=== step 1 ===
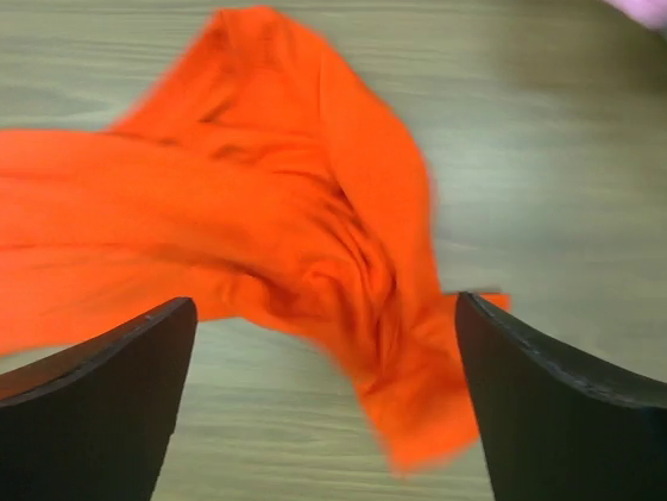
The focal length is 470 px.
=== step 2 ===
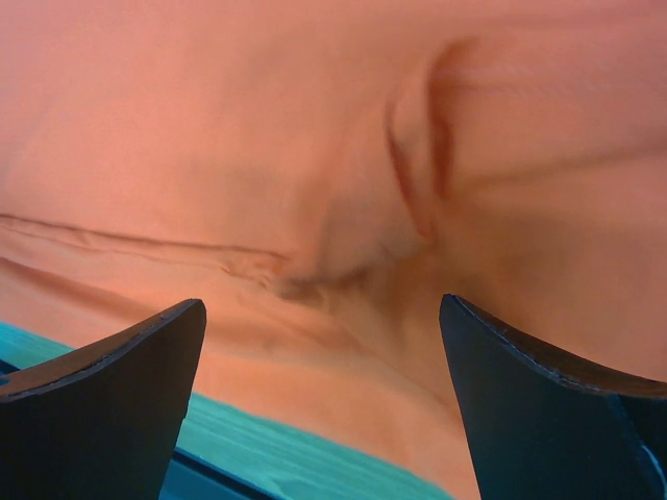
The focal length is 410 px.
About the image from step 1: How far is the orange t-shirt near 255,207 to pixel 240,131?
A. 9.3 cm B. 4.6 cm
B
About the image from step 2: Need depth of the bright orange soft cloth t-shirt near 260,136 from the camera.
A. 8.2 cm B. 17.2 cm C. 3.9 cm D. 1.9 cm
B
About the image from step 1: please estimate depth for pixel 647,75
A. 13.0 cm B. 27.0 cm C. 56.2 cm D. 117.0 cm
B
